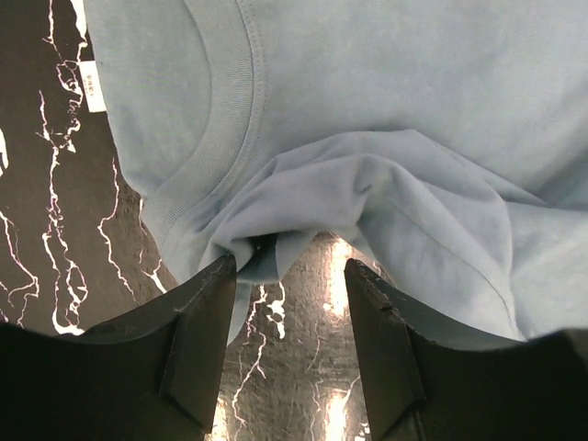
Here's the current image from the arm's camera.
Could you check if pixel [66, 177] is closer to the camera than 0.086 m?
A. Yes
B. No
B. No
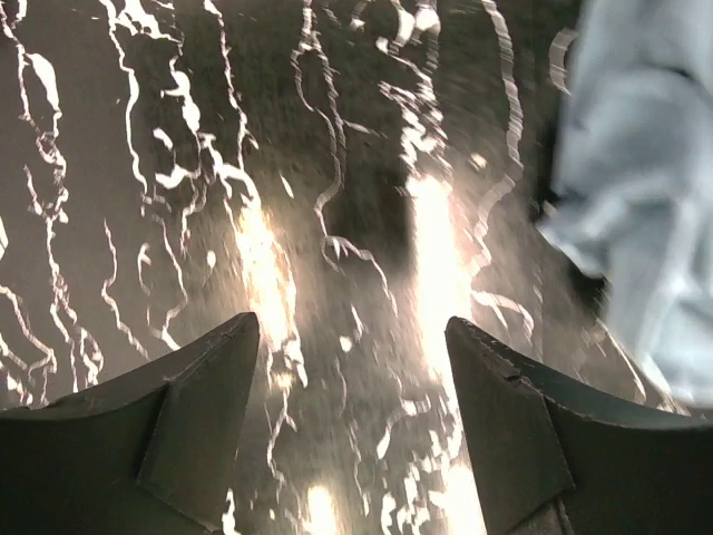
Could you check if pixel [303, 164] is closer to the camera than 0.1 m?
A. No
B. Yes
A. No
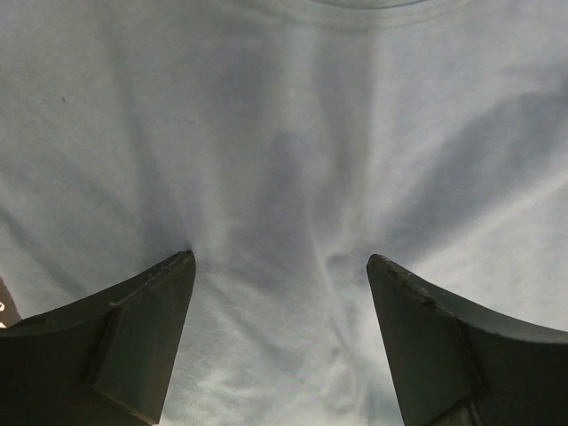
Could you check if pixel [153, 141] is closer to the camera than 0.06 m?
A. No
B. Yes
A. No
